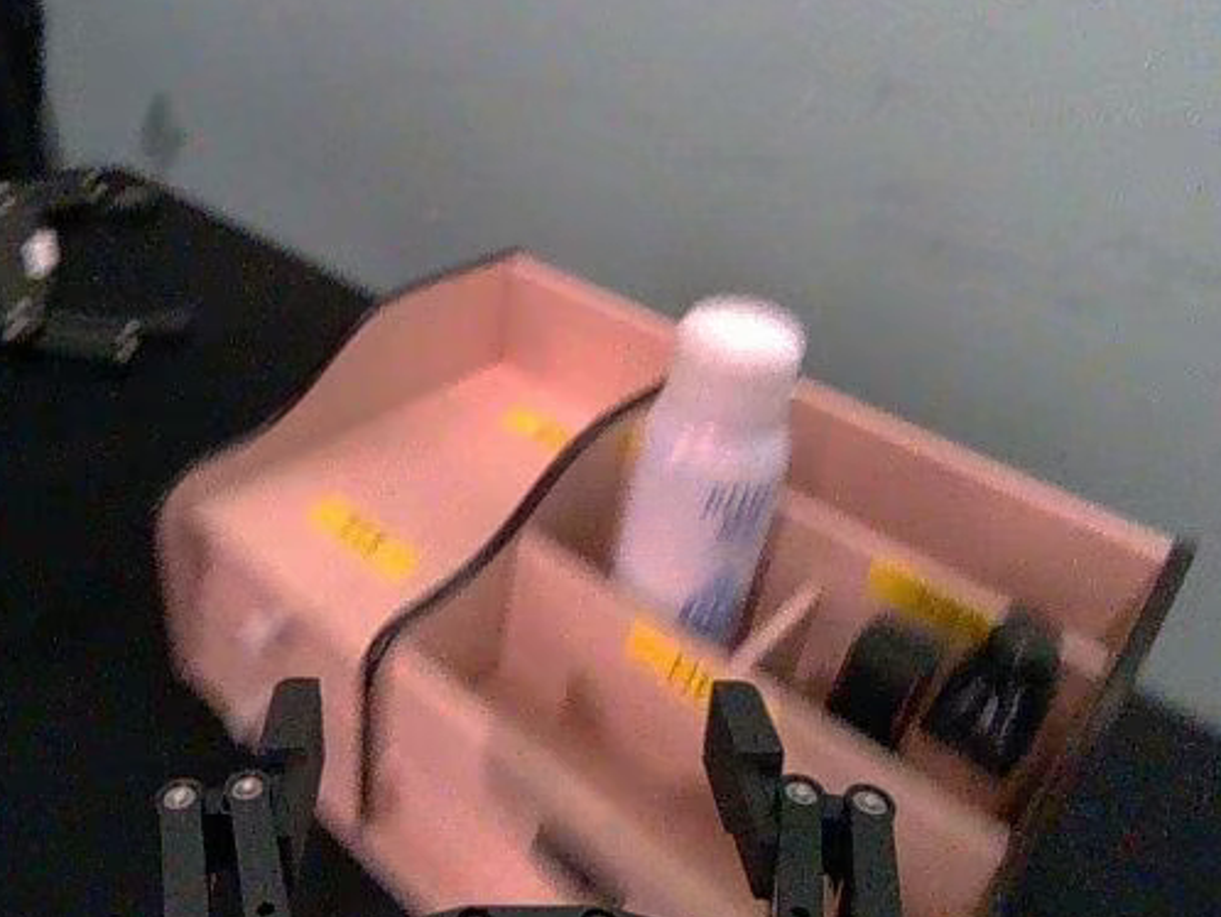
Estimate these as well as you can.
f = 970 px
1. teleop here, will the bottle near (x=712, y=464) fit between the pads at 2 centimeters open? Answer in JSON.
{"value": false}
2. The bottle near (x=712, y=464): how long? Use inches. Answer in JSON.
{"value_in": 3.9}
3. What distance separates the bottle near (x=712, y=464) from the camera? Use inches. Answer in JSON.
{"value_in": 10.7}
